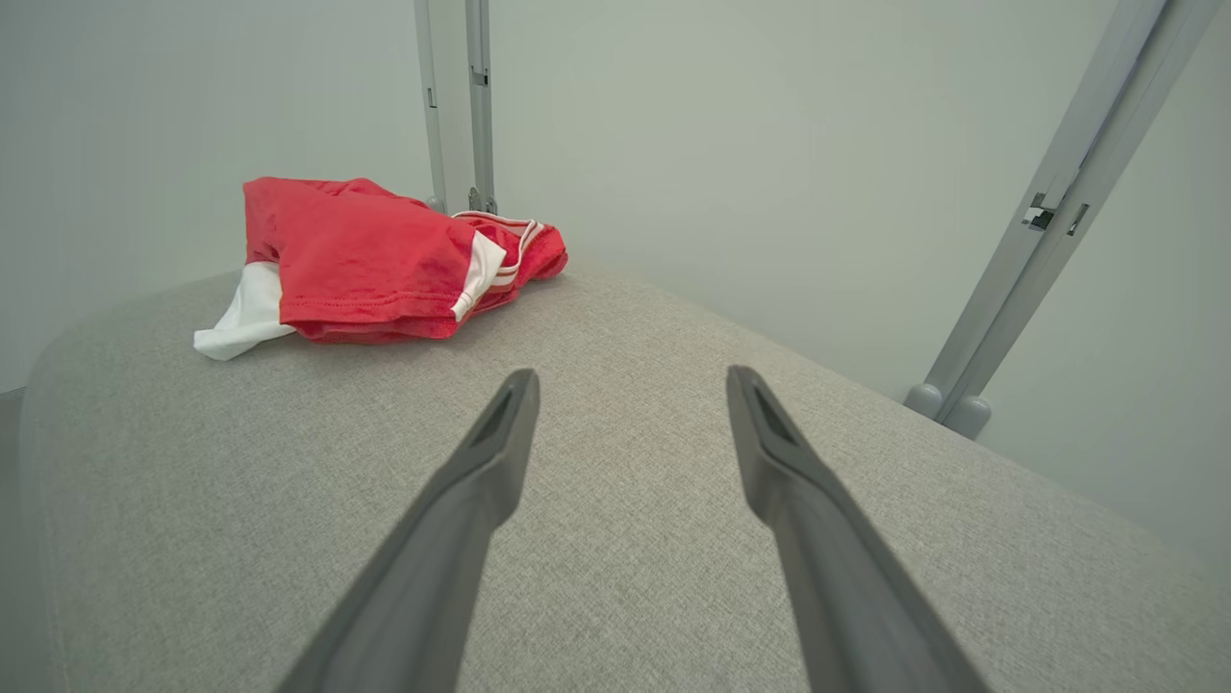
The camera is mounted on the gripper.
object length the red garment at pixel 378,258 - 0.270 m
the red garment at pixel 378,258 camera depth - 0.325 m
